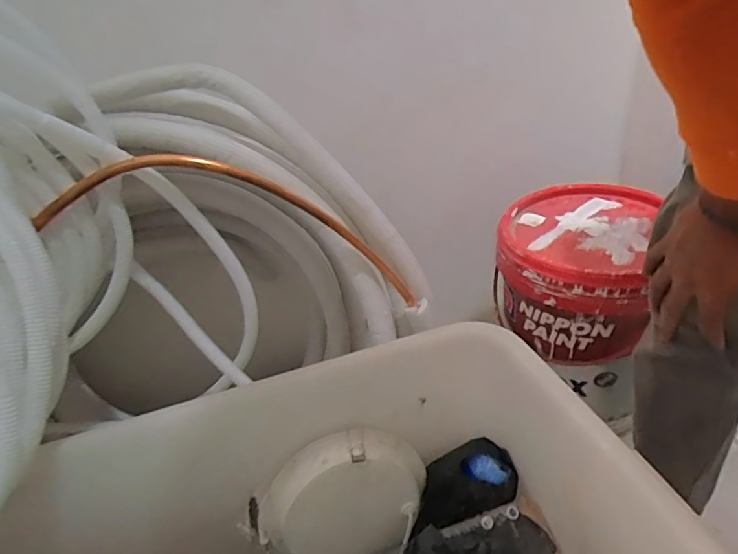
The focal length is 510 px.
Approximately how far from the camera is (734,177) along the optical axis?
1.284ft

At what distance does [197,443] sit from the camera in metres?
0.57

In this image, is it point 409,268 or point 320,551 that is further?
point 409,268

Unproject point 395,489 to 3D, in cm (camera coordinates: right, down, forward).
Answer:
(3.1, 24.8, 59.5)

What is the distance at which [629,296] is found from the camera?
73.6 centimetres

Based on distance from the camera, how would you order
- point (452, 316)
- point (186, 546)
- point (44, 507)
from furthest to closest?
point (452, 316)
point (186, 546)
point (44, 507)

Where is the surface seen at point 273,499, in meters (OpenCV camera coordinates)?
(-0.108, 0.252, 0.577)

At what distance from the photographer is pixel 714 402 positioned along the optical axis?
60.5 centimetres

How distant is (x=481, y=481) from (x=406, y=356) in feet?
0.55

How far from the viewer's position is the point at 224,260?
2.068ft

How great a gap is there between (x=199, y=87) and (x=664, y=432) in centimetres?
71.1

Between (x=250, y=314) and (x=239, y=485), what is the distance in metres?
0.21

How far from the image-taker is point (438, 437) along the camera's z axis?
63.3cm

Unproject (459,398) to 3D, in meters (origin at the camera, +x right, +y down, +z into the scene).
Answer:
(0.111, 0.149, 0.622)

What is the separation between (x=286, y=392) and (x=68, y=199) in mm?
311

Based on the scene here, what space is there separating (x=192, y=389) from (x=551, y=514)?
0.69 m

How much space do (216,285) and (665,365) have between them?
572mm

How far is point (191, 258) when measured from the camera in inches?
27.38

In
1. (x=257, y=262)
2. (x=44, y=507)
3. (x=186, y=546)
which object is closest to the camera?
(x=44, y=507)

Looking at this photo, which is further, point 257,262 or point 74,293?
point 257,262

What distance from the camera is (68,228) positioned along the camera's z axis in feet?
1.80

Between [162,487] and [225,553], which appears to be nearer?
[162,487]

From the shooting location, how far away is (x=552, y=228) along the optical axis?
875mm
